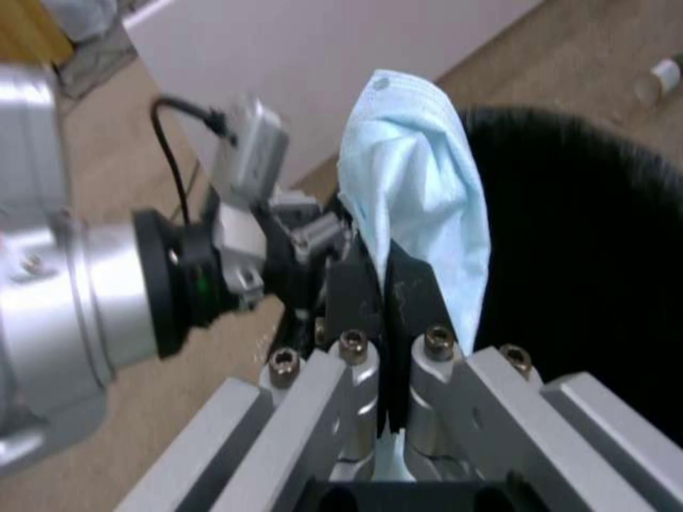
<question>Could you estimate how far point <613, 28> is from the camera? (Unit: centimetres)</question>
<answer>around 87.2 centimetres</answer>
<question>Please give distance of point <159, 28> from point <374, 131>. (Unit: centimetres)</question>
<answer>around 60.1 centimetres</answer>
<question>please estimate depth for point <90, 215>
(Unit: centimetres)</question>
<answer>around 107.4 centimetres</answer>
